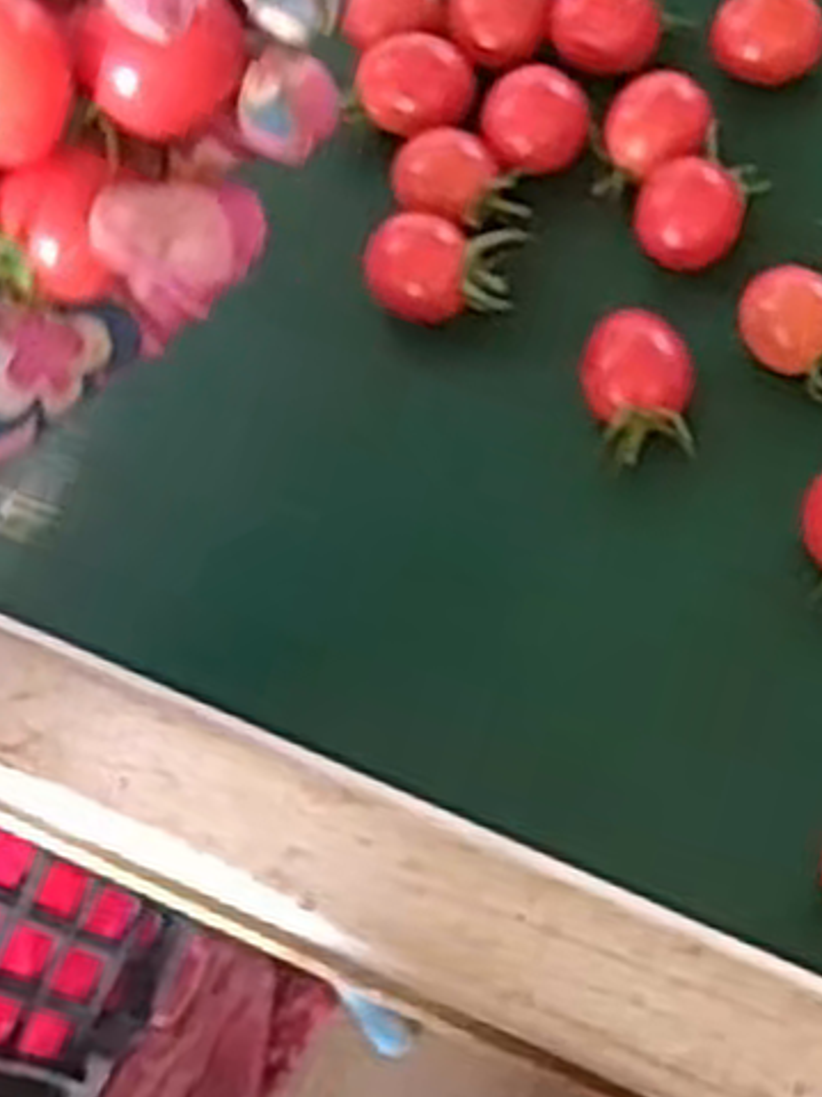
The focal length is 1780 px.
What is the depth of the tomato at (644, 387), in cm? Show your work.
Edge pixels: (634, 308), (634, 466)
Actual size ≈ 4.1 cm
Apparent size = 466 - 308 = 158 px
Depth = focal length · actual size / apparent size = 1780 · 4.1 / 158 = 46.2 cm
